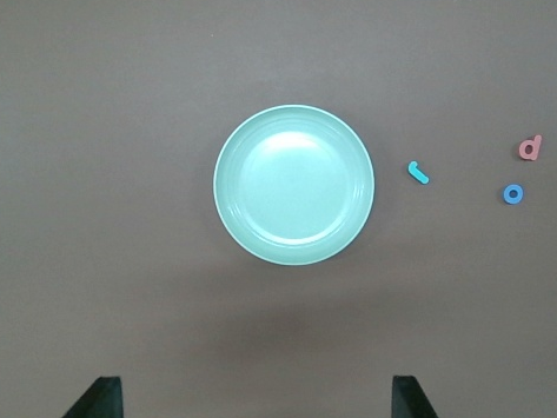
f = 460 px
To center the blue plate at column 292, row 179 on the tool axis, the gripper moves 1.6 cm right and 6.9 cm up.
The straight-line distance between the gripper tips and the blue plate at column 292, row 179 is 43.0 cm.
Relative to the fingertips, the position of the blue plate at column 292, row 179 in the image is higher.
